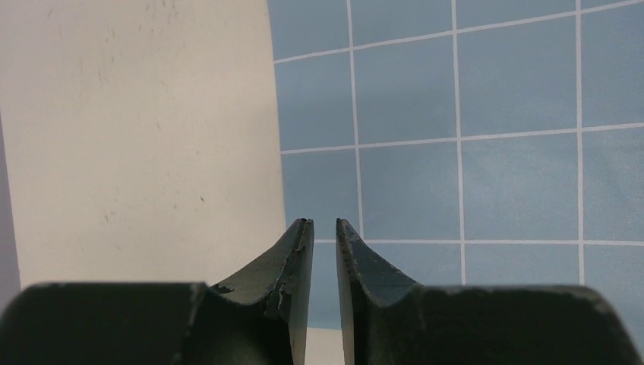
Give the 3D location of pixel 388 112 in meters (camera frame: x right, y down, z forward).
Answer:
(0.052, -0.060, 0.274)

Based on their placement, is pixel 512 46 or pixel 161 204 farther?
pixel 161 204

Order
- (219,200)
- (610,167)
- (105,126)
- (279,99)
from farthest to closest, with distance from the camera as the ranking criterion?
1. (105,126)
2. (219,200)
3. (279,99)
4. (610,167)

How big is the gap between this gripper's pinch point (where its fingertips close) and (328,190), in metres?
0.15

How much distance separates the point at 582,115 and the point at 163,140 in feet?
1.23

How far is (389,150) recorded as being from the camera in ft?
0.91

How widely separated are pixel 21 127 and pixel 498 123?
0.54 m

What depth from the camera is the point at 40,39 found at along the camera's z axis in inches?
15.37

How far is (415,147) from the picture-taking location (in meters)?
0.27

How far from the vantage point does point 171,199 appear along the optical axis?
1.146 feet

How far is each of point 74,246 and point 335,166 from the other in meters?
0.34

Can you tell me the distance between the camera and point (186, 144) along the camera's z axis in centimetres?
33.9

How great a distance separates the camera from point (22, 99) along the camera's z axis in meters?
0.41

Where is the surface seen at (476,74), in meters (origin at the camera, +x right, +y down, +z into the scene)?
(0.115, -0.085, 0.251)

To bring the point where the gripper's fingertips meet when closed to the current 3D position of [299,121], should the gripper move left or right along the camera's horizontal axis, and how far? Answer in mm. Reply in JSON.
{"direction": "left", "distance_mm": 23}

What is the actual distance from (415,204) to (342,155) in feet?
0.25

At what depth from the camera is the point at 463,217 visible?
26.2 cm

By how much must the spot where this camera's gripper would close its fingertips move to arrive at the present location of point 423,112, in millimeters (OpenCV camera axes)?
(80, -77, 116)

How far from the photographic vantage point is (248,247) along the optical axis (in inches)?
12.78

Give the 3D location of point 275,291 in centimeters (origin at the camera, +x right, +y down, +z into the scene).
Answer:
(-1.1, 2.2, 6.9)

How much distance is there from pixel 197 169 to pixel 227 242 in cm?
8.1

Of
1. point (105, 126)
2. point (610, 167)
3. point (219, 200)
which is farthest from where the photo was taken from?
point (105, 126)

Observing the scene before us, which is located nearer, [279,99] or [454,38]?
[454,38]

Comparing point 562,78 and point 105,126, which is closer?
point 562,78

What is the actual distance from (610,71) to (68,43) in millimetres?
527

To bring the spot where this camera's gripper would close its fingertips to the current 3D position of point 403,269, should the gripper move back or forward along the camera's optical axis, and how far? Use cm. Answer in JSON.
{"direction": "forward", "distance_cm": 12.9}

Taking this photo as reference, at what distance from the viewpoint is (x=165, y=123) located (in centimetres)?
34.5
